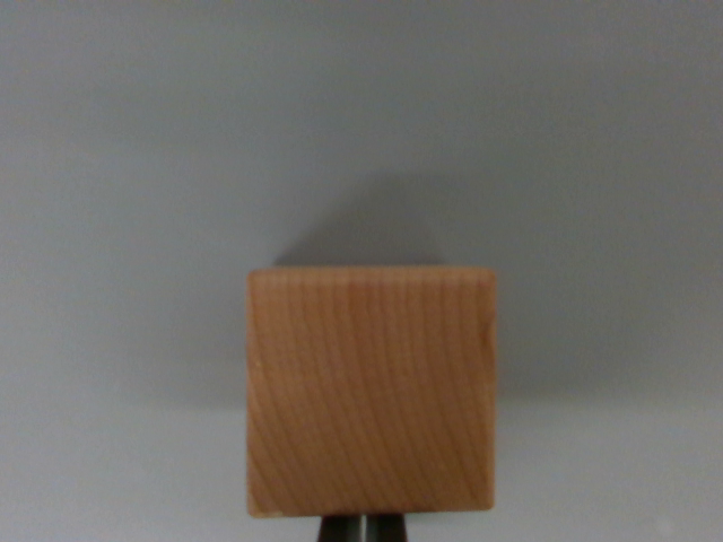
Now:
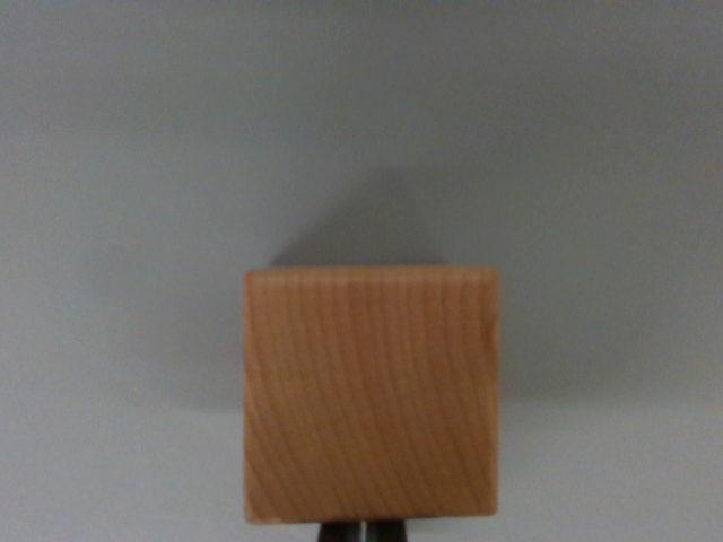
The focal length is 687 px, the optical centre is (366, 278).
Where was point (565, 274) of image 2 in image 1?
[569, 92]
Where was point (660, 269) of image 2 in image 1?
[662, 88]
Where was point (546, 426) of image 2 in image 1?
[548, 243]
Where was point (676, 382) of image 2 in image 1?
[677, 201]
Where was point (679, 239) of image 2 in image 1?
[681, 59]
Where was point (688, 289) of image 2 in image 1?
[690, 109]
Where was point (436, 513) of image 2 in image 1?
moved
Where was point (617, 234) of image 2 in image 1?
[620, 52]
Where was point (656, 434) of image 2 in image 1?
[657, 252]
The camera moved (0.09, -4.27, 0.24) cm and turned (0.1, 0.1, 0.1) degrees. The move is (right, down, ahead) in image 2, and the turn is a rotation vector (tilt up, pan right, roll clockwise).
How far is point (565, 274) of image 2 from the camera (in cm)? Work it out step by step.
Match in image 1: (569, 92)
Lens distortion: small
Without the rotation = (569, 92) rotated by (-0.1, -0.1, -0.1) degrees = (567, 93)
Parallax in y = 93 - 274 = -181 px
Pixels from centre = 93 - 278 = -185 px
Depth = (focal length × move down - pixels from centre × move ahead) / parallax = (687 × (-4.27) - (-185) × 0.24) / (-181) = (-2933.49 - (-44.4)) / (-181) = -2889.09 / (-181) = 16.0 cm
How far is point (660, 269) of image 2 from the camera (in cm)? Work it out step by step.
Match in image 1: (662, 88)
Lens distortion: small
Without the rotation = (662, 88) rotated by (-0.1, -0.1, -0.1) degrees = (660, 89)
Parallax in y = 89 - 269 = -180 px
Pixels from centre = 89 - 278 = -189 px
Depth = (focal length × move down - pixels from centre × move ahead) / parallax = (687 × (-4.27) - (-189) × 0.24) / (-180) = (-2933.49 - (-45.36)) / (-180) = -2888.13 / (-180) = 16.0 cm
